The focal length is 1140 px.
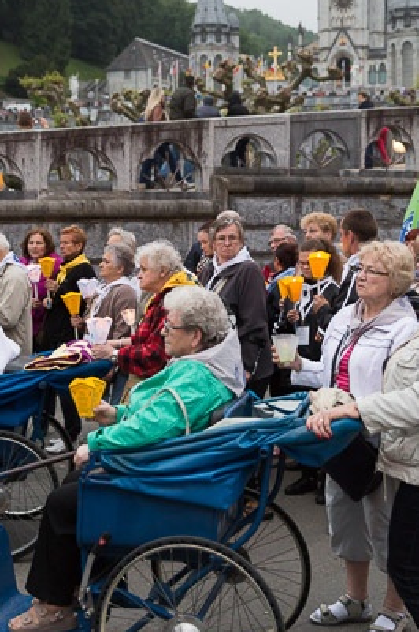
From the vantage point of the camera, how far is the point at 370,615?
564cm

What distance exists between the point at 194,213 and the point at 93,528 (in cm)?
887

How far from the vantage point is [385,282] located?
205 inches

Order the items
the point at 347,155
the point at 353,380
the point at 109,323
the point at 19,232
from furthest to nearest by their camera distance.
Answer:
the point at 347,155
the point at 19,232
the point at 109,323
the point at 353,380

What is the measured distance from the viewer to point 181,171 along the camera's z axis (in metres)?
14.5

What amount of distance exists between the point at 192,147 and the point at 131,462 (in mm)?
9948

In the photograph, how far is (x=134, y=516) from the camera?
4.61 meters

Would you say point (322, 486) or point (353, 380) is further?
point (322, 486)

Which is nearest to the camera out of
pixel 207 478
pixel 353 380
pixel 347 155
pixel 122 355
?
pixel 207 478

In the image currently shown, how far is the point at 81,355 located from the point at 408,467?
2.91m

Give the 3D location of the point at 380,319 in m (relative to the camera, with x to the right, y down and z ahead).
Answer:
(0.78, 0.01, 5.25)

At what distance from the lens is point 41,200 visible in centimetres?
1294

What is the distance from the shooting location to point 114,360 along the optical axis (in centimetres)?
686

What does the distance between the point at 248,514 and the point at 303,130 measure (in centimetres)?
1057

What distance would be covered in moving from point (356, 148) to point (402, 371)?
11.3 m

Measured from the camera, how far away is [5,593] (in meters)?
5.11

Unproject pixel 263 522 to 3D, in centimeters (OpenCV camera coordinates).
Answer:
(25, 95, 533)

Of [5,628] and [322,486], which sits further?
[322,486]

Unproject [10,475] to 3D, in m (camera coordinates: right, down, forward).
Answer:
(-0.93, 0.74, 5.39)

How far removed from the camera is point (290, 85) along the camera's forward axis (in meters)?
22.6

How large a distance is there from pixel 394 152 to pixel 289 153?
1.85 meters

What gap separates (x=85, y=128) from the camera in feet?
46.4
